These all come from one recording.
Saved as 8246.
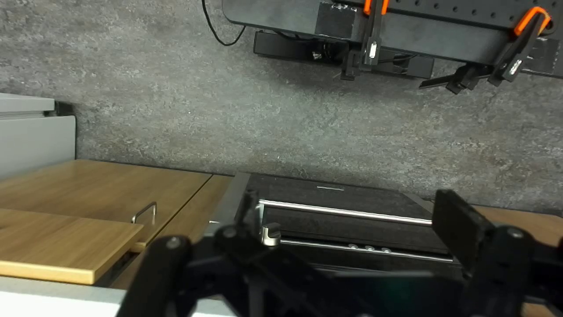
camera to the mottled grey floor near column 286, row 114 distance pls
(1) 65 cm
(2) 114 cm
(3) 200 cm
2

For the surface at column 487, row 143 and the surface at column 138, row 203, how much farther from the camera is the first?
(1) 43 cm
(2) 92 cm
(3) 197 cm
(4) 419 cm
1

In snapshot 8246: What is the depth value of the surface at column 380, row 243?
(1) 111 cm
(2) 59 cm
2

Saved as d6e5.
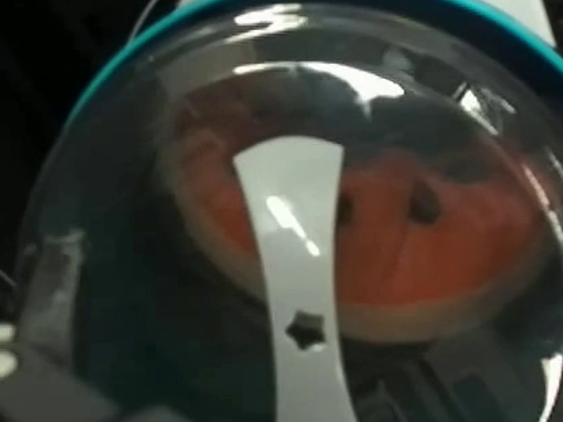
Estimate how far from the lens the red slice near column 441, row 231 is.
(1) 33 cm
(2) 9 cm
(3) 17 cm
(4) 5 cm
3

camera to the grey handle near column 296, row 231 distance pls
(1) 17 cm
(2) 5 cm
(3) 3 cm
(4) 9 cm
1

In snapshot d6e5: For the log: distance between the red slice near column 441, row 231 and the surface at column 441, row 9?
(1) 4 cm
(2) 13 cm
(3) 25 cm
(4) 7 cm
1

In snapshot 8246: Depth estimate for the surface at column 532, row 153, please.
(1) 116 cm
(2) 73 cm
1

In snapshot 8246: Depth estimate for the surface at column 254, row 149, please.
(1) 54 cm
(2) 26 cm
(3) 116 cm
3

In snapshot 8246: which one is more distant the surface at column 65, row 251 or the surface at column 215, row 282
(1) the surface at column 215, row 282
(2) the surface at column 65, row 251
2

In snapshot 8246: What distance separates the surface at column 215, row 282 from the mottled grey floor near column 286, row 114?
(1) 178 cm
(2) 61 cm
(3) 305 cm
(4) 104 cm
4

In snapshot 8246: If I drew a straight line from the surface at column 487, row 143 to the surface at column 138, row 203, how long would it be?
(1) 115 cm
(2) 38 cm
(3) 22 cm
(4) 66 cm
1

